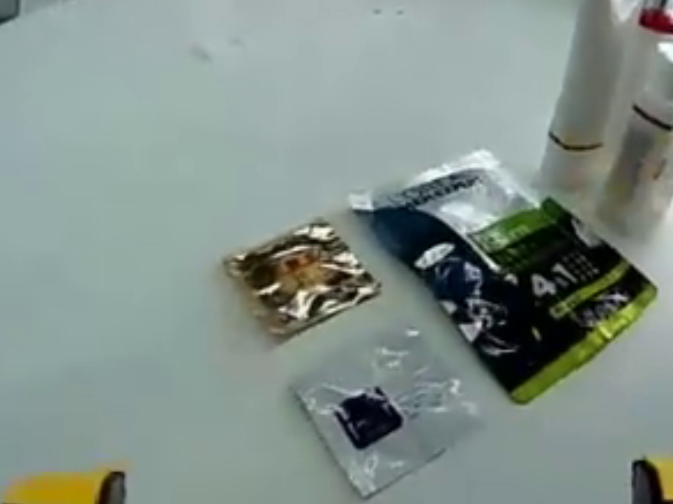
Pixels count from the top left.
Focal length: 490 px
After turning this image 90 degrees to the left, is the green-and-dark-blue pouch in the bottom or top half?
top
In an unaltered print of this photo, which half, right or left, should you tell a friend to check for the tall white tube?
right
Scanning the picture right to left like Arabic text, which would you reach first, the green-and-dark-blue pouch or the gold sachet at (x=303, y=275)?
the green-and-dark-blue pouch
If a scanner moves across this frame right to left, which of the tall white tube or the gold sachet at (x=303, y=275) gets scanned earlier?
the tall white tube
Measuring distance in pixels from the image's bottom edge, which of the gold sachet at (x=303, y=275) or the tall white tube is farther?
the tall white tube
